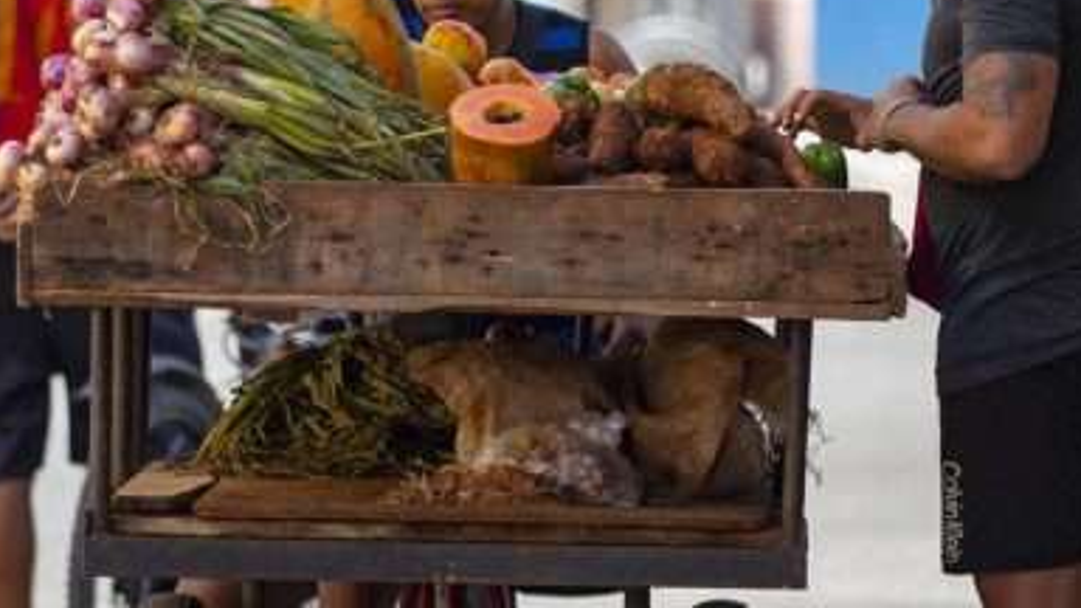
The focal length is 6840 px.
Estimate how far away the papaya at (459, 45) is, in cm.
1021.9
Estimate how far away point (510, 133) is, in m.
9.079
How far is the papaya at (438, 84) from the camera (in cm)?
987.3
